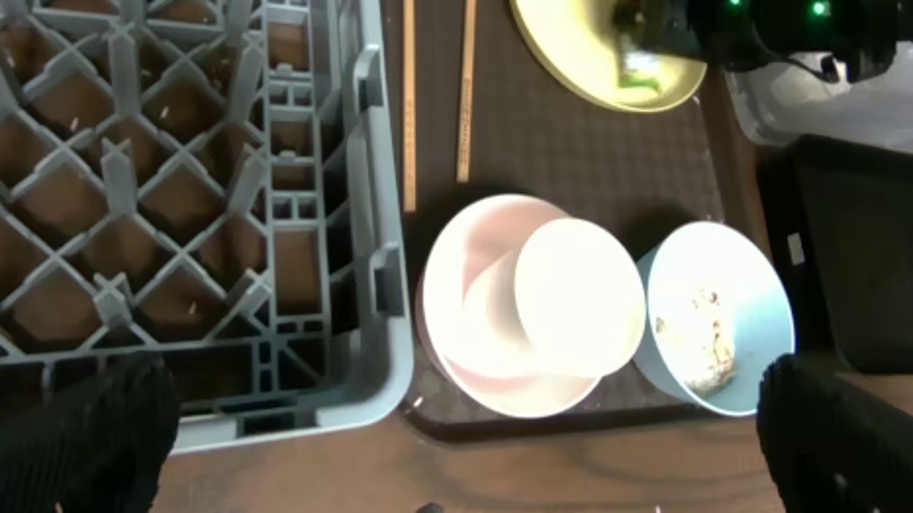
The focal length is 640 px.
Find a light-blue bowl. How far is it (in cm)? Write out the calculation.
Location: (710, 255)
Endpoints: (711, 409), (719, 223)
Apparent size = √((719 − 711)² + (409 − 223)²) = 186 px
Physical size ≈ 12.0 cm
Distance = focal length × physical size / apparent size = 640 × 12.0 / 186 = 41.3 cm
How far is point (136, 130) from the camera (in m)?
0.330
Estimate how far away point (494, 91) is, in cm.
44.4
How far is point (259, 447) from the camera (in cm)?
31.3
